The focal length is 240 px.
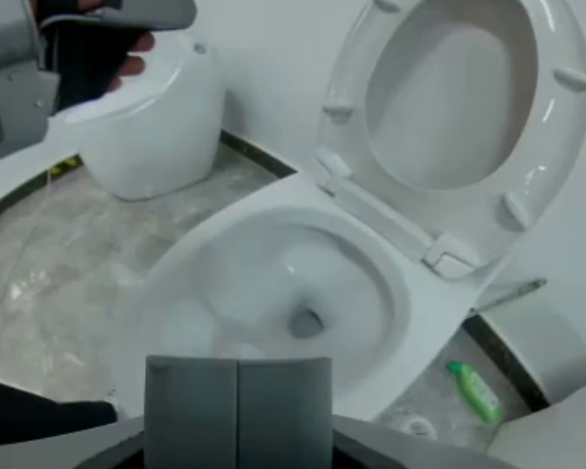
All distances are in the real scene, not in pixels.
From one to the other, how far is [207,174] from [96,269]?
2.159 ft

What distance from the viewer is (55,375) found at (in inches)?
14.89

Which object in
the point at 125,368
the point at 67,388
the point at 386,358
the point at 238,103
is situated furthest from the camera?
the point at 238,103

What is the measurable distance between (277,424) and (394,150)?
0.422m

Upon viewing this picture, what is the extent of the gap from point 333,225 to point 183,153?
79.5 centimetres

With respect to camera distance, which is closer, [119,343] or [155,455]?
[155,455]

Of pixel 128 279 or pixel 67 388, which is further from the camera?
pixel 128 279

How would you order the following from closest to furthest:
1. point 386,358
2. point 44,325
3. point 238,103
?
point 386,358 → point 44,325 → point 238,103

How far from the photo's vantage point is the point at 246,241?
37.4cm

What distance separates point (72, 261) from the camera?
0.663 m

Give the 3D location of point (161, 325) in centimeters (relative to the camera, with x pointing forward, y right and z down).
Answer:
(24.2, -15.9, 10.8)

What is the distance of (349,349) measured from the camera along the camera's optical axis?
0.389m

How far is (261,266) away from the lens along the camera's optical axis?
0.410m

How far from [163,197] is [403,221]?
3.157 feet

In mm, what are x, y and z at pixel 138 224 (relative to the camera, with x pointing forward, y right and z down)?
(837, -615, -68)

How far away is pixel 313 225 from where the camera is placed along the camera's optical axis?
0.419 metres

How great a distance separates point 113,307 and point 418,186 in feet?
2.724

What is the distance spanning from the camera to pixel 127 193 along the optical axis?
89.6 cm

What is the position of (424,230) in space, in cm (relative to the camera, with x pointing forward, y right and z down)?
(35.1, 19.6, -1.2)

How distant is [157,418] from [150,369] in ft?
0.051

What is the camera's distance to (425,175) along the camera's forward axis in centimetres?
36.9

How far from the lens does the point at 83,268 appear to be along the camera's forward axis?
0.654 m
